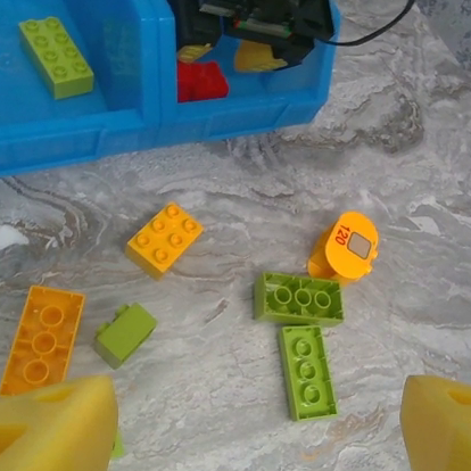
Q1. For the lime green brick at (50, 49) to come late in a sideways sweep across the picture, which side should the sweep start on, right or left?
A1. right

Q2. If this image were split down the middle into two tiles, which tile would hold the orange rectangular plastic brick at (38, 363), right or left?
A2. left

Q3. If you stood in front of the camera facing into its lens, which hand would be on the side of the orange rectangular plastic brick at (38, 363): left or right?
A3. right

